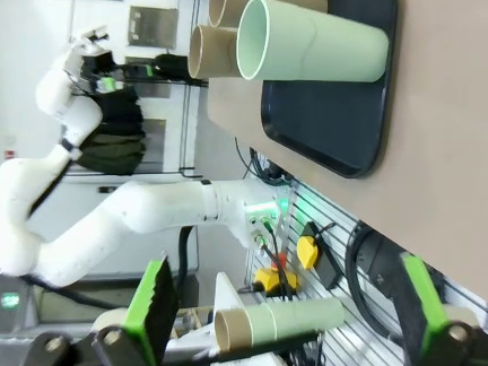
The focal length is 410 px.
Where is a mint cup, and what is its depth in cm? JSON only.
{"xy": [288, 41], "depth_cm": 38.3}
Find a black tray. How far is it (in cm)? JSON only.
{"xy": [331, 122], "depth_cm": 56.6}
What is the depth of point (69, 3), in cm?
367.6
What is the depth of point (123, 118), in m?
3.885
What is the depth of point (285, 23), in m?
0.379
